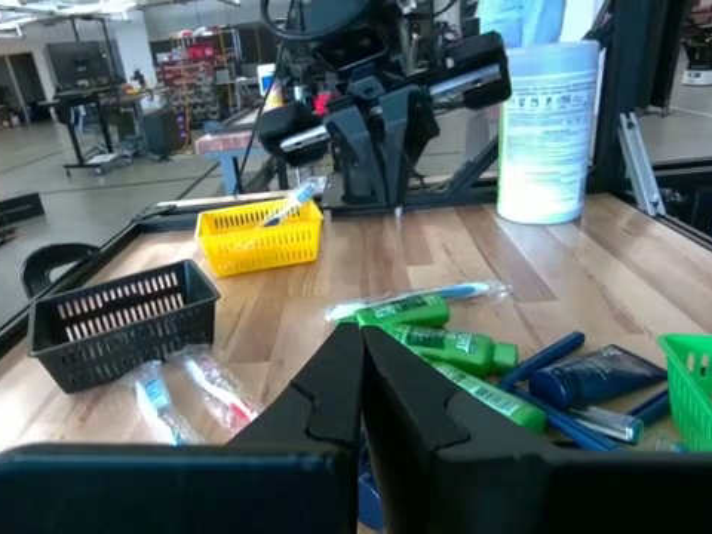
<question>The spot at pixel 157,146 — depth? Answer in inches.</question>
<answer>Depth: 179.2 inches.</answer>
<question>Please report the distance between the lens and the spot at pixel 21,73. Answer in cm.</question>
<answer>The camera is 425.5 centimeters from the spot at pixel 21,73.</answer>
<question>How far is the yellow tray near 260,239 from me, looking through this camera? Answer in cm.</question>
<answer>56.4 centimeters from the camera.</answer>
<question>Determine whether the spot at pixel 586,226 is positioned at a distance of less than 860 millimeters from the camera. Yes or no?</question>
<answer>Yes.</answer>
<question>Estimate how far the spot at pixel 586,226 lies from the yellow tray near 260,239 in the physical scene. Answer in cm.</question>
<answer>I'd say 40.9 centimeters.</answer>
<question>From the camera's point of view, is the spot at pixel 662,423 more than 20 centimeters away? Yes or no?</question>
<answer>Yes.</answer>
